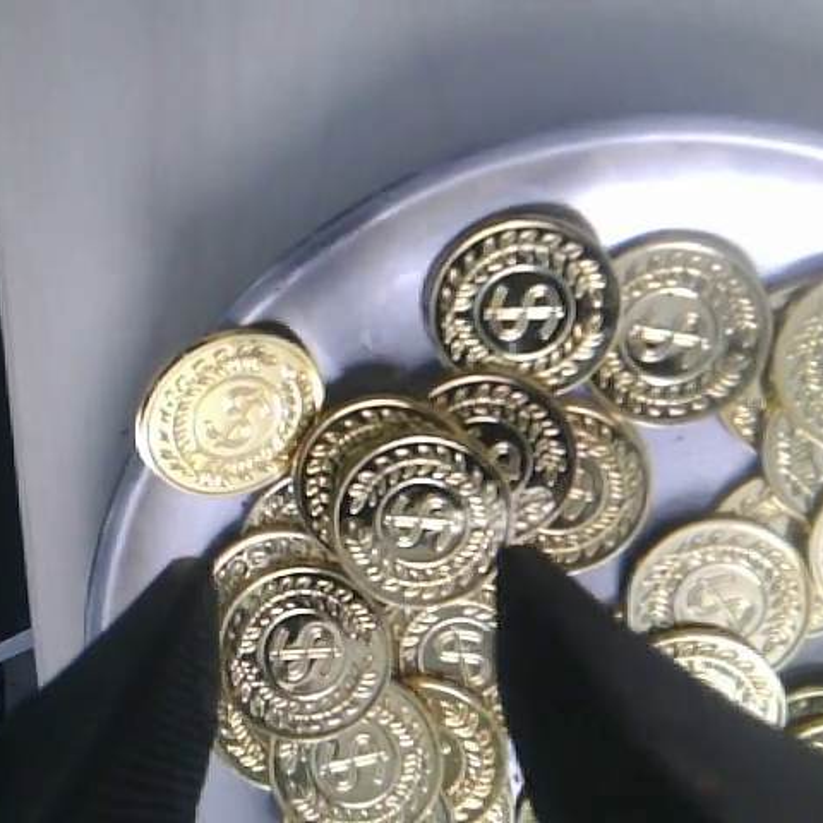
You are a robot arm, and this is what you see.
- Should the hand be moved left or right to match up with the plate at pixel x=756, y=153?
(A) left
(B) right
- B
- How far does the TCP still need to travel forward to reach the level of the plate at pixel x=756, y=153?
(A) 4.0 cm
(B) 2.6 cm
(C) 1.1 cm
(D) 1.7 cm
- A
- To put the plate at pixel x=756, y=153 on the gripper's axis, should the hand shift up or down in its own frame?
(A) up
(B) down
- A
